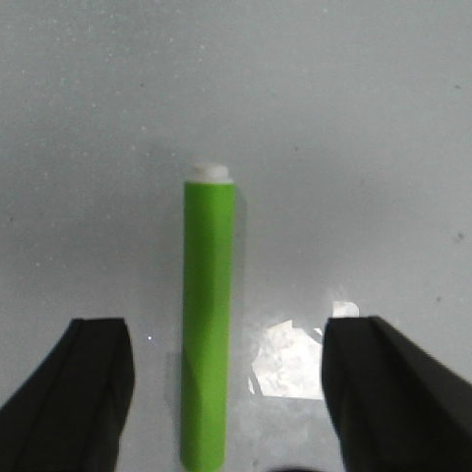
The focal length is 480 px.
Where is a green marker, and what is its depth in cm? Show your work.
Pixel: (208, 213)
Endpoints: (183, 317), (228, 318)
Apparent size = sqrt((228 - 183)^2 + (318 - 317)^2) = 45 px
Real size: about 1.5 cm
Depth = focal length * real size / apparent size = 480 * 1.5 / 45 = 16.0 cm
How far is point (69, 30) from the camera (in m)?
0.154
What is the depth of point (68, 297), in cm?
16.4
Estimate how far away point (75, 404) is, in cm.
8.2
